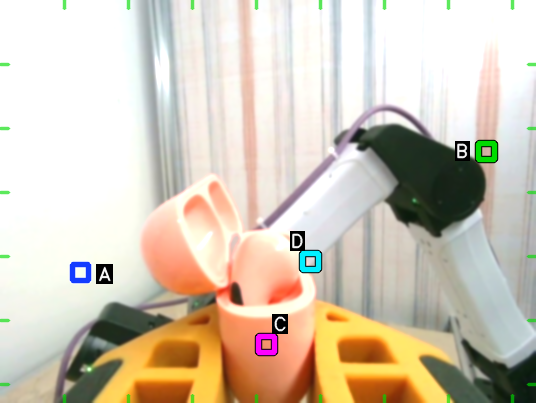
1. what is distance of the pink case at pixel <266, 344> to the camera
6.4 cm.
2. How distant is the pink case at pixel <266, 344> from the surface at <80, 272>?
85.1 cm.
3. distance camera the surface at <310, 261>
31.0 cm.
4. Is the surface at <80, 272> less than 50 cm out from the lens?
No.
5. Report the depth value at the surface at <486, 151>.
66.0 cm.
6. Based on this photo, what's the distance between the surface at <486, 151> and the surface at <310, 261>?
56.0 cm.
